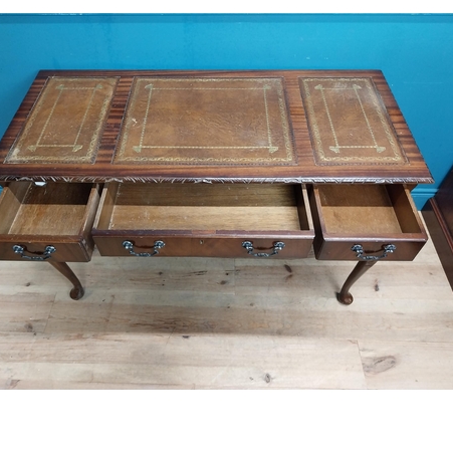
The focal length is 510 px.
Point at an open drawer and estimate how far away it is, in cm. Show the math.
Pixel: (203, 219)
Opposite edges: (96, 219), (311, 221)
Apparent size = sqrt((311 - 96)**2 + (221 - 219)**2) = 215 px
True size ~ 60.1 cm
Distance from the camera = focal length * true size / apparent size = 510 * 60.1 / 215 = 142.6 cm
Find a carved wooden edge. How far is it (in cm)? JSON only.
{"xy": [233, 179], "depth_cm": 125.8}
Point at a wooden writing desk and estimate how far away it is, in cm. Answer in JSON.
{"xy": [206, 171], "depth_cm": 127.5}
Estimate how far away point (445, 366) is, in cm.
155.2
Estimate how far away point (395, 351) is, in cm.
158.4
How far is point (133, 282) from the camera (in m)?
1.750
